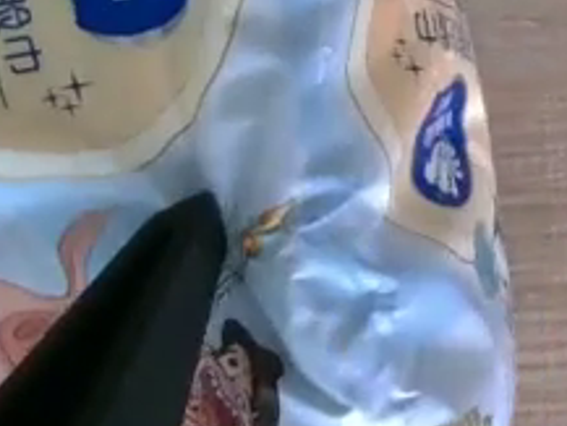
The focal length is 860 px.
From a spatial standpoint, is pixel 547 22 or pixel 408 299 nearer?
pixel 408 299

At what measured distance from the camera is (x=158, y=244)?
114 mm

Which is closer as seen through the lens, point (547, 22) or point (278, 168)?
point (278, 168)

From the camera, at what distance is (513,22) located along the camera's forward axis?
20.0 cm

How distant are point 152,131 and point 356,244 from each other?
0.103 ft

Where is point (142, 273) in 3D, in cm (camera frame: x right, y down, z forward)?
(-1.6, 0.7, 11.0)

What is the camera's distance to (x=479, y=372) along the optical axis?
0.131 meters

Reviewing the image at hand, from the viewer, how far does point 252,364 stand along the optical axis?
0.406ft

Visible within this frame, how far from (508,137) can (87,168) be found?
0.109m

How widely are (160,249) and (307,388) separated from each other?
0.029 m

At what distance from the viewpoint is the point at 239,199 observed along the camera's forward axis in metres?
0.124

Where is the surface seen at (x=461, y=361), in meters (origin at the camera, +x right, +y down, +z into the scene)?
(0.027, 0.023, 0.129)

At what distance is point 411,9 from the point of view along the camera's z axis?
12.9 cm

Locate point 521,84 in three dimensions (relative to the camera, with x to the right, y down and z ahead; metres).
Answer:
(0.056, -0.031, 0.199)

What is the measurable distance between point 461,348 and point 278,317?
0.029 metres

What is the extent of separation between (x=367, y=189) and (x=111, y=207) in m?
0.035

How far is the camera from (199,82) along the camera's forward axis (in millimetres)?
122

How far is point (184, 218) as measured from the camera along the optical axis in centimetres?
12.0

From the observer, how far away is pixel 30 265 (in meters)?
0.128

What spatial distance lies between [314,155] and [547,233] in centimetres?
9.5
